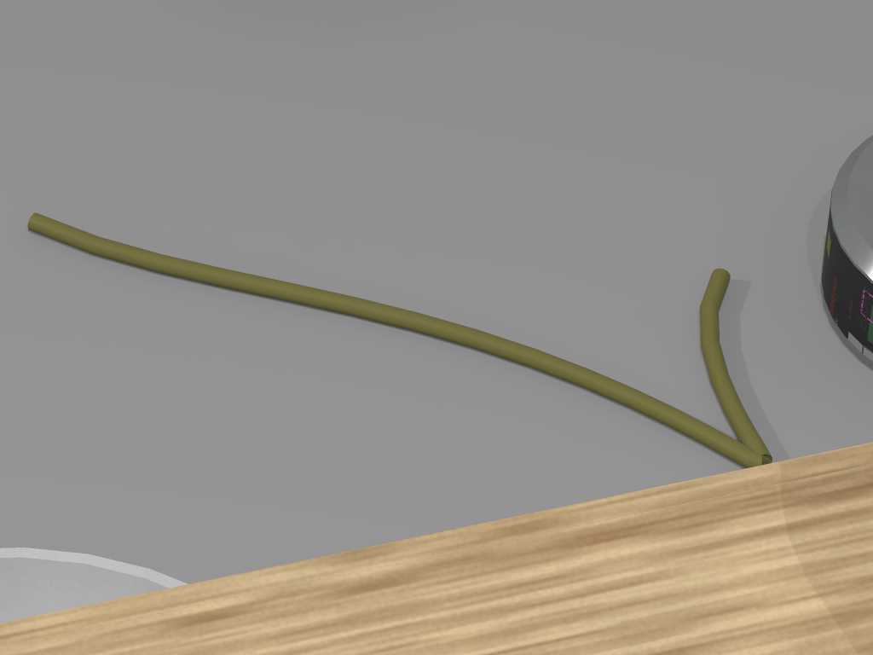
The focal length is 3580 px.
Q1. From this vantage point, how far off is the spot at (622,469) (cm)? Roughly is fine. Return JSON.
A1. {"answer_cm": 90}

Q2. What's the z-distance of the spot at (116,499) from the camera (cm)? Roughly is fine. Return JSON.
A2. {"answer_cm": 89}

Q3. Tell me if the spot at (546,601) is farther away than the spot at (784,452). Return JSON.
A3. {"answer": false}

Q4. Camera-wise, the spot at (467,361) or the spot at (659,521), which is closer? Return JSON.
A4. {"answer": "spot at (659,521)"}

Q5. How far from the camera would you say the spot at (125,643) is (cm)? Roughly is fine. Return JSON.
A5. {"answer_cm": 47}

